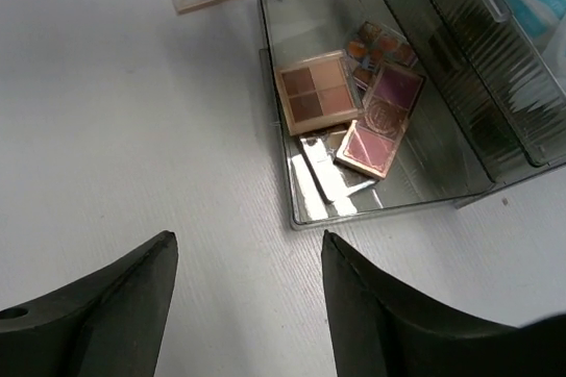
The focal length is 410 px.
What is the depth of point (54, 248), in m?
0.359
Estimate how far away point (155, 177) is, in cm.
37.5
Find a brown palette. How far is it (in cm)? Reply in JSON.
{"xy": [318, 92], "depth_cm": 36.2}
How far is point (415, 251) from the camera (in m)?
0.362
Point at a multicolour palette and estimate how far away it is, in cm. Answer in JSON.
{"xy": [373, 139], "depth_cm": 35.9}
